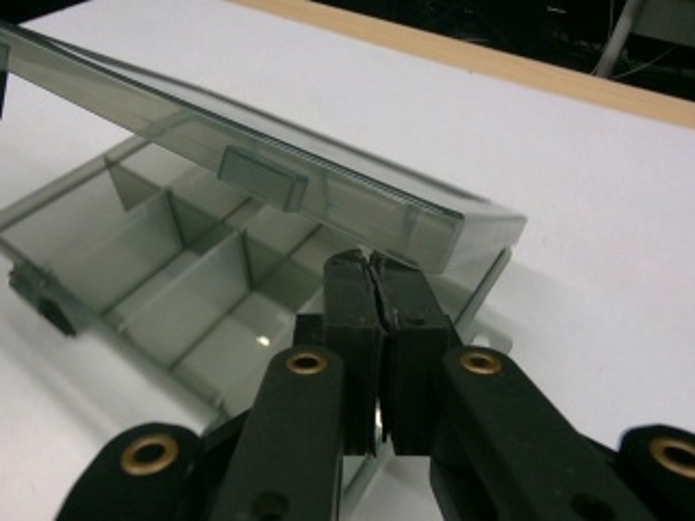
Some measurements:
Query: Locate the lid with one point. Don't guess: give "can't see it" if it isn't shown.
Result: (239,163)
